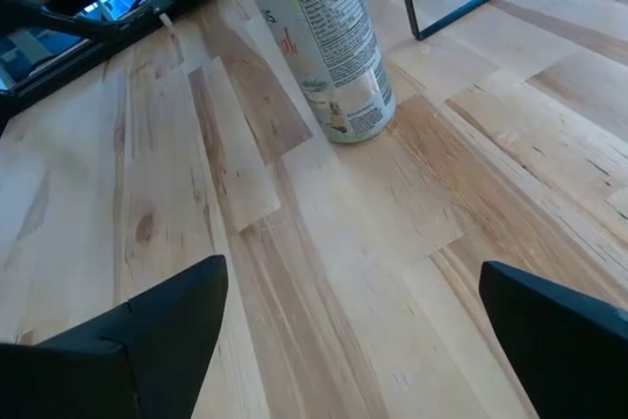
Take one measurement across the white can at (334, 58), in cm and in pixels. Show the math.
Actual span ≈ 5.2 cm
Edges: (297, 77), (375, 38)
Span in the image = √((375 - 297)² + (77 - 38)²) = 87 px
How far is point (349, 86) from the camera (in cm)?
23.0
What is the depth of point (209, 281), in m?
0.09
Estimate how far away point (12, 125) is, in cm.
58.8
